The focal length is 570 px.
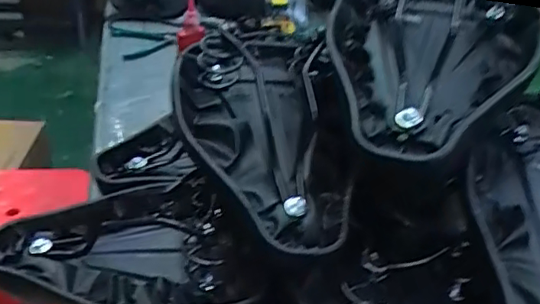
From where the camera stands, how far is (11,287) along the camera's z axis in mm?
511

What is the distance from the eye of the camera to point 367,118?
456 mm

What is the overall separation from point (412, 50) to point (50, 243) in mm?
382

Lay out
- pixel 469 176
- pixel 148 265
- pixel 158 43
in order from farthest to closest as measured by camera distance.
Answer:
1. pixel 158 43
2. pixel 148 265
3. pixel 469 176

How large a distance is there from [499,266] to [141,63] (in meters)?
0.75

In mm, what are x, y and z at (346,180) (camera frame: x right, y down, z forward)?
(67, 25, 493)

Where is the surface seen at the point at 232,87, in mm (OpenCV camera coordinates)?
(-37, -64, 558)

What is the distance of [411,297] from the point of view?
499 mm

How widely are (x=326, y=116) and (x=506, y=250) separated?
0.18 meters

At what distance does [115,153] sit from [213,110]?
201 mm

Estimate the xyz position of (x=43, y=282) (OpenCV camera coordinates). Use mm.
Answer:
(-199, 115, 500)

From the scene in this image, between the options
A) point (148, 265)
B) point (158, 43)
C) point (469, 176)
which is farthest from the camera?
point (158, 43)

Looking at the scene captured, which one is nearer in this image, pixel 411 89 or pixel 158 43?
pixel 411 89

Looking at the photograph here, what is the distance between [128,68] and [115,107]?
14.6 cm

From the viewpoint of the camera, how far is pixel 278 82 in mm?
559

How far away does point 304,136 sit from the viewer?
520 millimetres

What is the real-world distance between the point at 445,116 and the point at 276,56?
0.805 feet

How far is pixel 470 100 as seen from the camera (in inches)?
18.53

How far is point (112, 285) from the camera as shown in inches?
20.19

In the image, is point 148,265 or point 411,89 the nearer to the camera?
point 411,89

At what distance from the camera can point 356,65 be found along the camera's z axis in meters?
0.50

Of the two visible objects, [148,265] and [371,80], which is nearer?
[371,80]

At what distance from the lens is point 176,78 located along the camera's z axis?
554 mm
